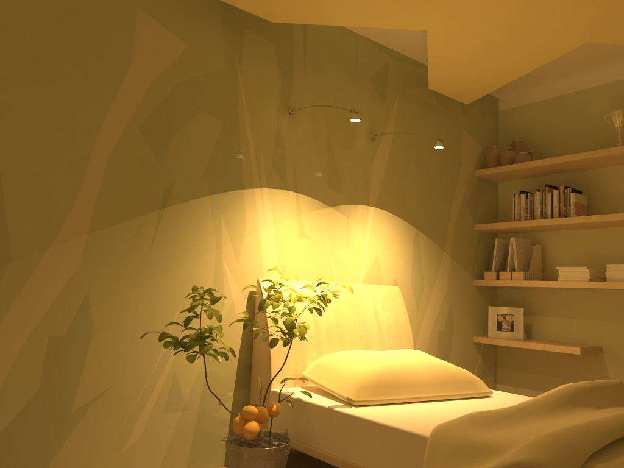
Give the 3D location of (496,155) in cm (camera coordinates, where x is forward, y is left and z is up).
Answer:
(391, -134, 57)

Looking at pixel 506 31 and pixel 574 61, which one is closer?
pixel 506 31

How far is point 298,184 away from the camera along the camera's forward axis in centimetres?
291

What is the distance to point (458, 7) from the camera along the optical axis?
2.46 m

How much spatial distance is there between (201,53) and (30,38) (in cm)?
75

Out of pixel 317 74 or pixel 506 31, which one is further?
pixel 317 74

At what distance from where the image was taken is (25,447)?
202cm

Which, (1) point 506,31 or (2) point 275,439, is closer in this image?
(2) point 275,439

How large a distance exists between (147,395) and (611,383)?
6.49 feet

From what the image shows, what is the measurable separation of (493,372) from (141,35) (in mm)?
3239

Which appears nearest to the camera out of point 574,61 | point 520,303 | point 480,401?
point 480,401

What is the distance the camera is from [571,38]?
2.70 meters

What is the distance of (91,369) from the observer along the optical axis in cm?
219

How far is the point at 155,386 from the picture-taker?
235 cm

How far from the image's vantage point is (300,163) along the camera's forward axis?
2932 mm

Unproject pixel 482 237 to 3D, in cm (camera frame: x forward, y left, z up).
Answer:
(398, -126, -2)

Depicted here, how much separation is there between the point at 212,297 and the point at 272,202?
3.41ft

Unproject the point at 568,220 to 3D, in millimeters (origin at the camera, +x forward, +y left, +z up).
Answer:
(3391, -1608, 86)

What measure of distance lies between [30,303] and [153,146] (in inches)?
32.6

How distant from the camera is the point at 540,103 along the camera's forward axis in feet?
12.9

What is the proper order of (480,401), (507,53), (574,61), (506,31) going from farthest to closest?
(574,61)
(507,53)
(506,31)
(480,401)

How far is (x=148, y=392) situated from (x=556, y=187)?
2.89m

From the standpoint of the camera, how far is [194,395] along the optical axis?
247cm
